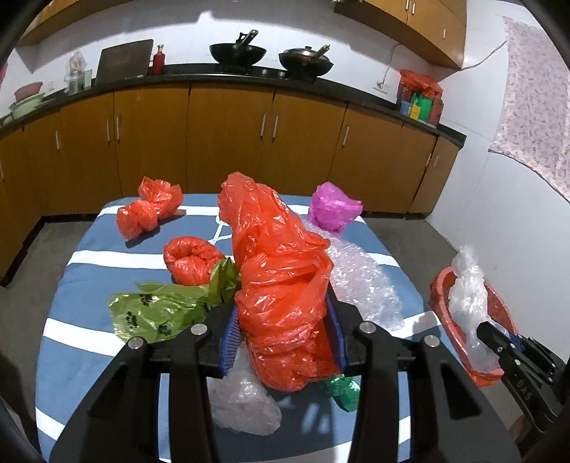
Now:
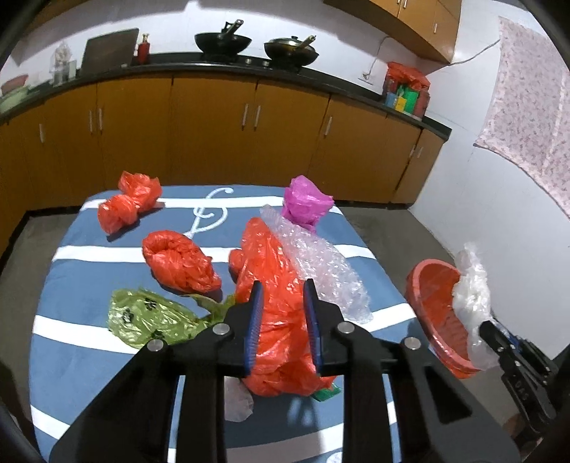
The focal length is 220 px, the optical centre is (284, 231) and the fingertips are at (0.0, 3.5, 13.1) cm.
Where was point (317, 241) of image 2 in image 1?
[348, 246]
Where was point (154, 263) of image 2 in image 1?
[176, 270]
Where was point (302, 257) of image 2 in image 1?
[336, 262]
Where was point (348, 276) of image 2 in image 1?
[381, 281]
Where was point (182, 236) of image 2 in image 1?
[206, 243]
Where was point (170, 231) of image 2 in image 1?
[194, 237]
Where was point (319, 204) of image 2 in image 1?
[347, 210]
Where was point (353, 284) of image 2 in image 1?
[385, 289]
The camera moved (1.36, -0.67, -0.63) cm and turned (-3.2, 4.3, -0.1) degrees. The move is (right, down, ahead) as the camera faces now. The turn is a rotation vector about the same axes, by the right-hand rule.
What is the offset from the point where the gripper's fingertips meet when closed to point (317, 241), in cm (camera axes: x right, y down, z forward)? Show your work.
Same point in image 1: (348, 246)
Lens distortion: too large to triangulate
Estimated depth ≈ 21.4 cm
Right of the camera = (x - centre x) · depth / focal length = (317 - 284) · 21.4 / 220 = 3.2 cm
Down from the camera = (y - centre y) · depth / focal length = (241 - 231) · 21.4 / 220 = 1.0 cm
From the fingertips = (right, down, depth) - fingertips = (3.2, 1.0, 21.4) - (0.0, 3.5, 13.1) = (3.2, -2.5, 8.3) cm
Would the fingertips close on that exact spot? no
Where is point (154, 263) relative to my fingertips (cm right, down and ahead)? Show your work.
Same point in image 1: (176, 270)
Lens distortion: too large to triangulate
Estimated depth ≈ 21.8 cm
Right of the camera ≈ -14.8 cm
Down from the camera ≈ 3.7 cm
From the fingertips = (right, down, depth) - fingertips = (-14.8, 3.7, 21.8) - (0.0, 3.5, 13.1) = (-14.8, 0.2, 8.7) cm
Would the fingertips close on that exact spot? no
